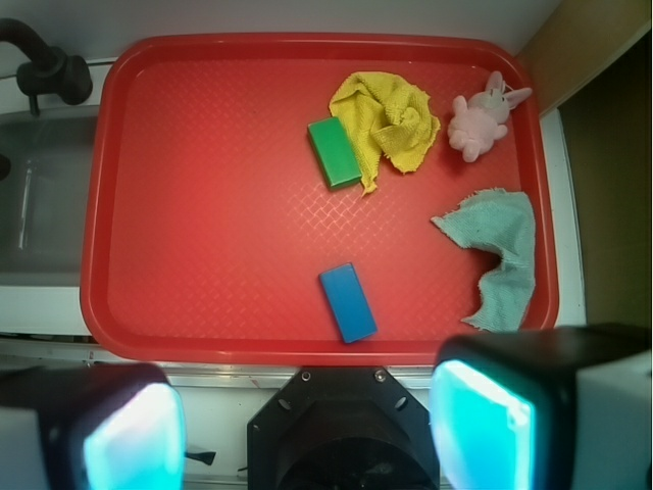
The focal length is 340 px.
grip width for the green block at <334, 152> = 30 millimetres
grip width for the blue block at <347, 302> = 30 millimetres
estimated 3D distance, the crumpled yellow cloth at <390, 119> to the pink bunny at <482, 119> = 83 millimetres
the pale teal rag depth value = 273 millimetres
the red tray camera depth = 284 millimetres
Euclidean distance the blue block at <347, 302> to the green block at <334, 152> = 127 millimetres
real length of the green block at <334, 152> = 61 millimetres
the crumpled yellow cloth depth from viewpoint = 279 millimetres
